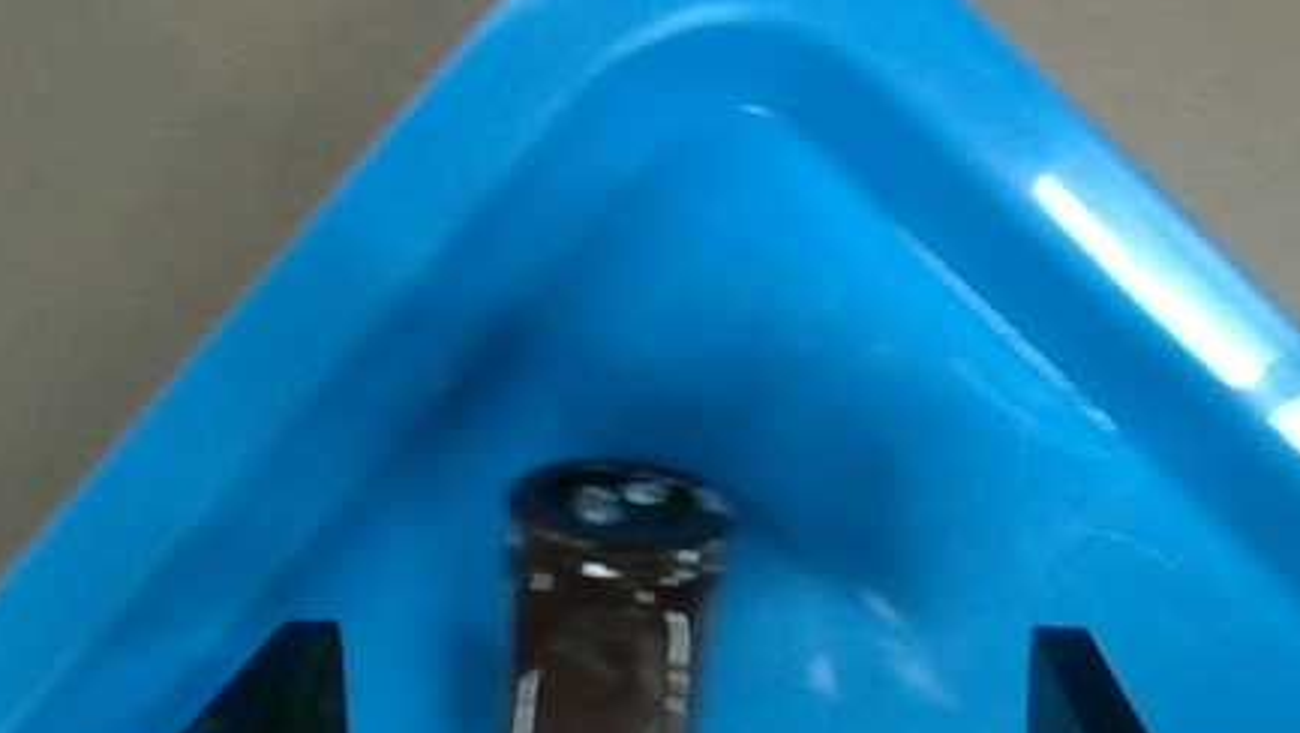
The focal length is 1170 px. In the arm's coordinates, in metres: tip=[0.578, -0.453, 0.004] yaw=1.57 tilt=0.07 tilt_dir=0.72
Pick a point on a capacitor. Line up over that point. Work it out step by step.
Capacitor: at (595, 704)
Where the gripper would land: (687, 690)
Error right in the image ≈ -0.011 m
Error up in the image ≈ 0.009 m
Image right, in the arm's axes = (cos(yaw), sin(yaw)) = (cos(1.57), sin(1.57)) = (0.001, 1.000)
Image up, in the arm's axes = (-sin(yaw), cos(yaw)) = (-1.000, 0.001)
Move = error right × image right + error up × image up = -0.011 × (0.001, 1.000) + 0.009 × (-1.000, 0.001) = (-0.009, -0.011) m
Goal = tip + move = (0.578, -0.453) + (-0.009, -0.011) = (0.569, -0.464) m
Distance to move = √((-0.009)² + (-0.011)²) = 0.014 m
Lined up already (within 0.02 m)? 0.014 < 0.02, so yes
